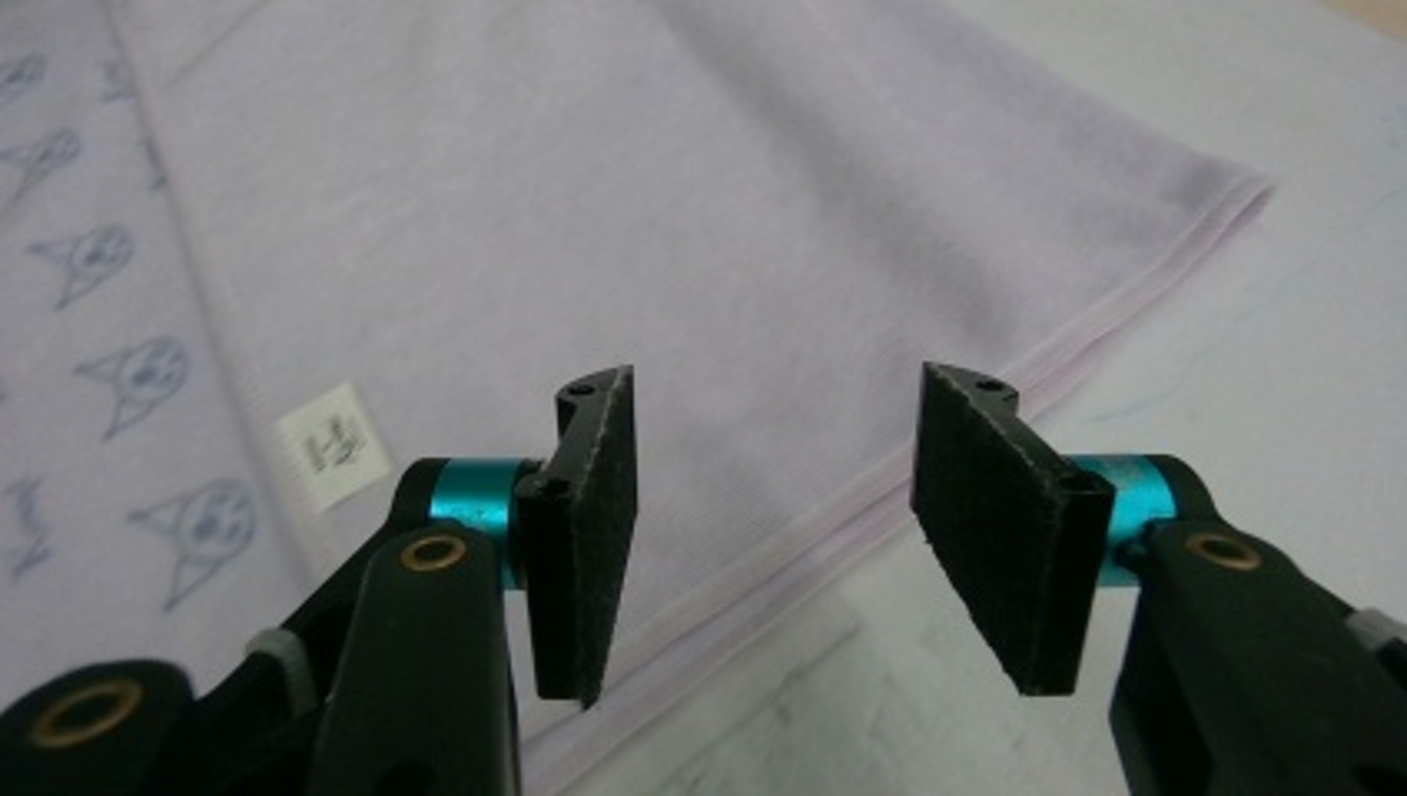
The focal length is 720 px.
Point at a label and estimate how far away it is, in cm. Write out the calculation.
Pixel: (336, 446)
Edges: (289, 472), (370, 426)
Size in the image = √((370 - 289)² + (472 - 426)²) = 93 px
Actual size ≈ 2.1 cm
Depth = focal length · actual size / size in the image = 720 · 2.1 / 93 = 16.3 cm
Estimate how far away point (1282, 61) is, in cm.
23.2
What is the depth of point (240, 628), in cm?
15.3
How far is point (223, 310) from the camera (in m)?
0.195
